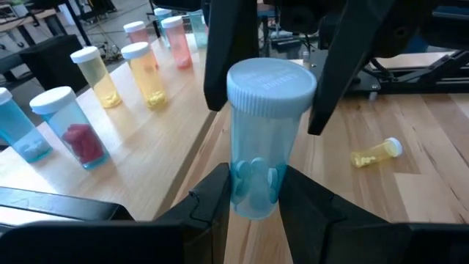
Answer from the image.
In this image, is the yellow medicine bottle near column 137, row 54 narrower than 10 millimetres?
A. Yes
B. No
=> B
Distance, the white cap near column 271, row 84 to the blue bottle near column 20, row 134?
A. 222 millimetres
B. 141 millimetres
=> A
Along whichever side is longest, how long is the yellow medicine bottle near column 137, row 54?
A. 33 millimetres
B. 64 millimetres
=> B
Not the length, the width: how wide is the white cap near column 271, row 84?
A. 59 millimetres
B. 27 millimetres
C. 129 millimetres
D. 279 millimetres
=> B
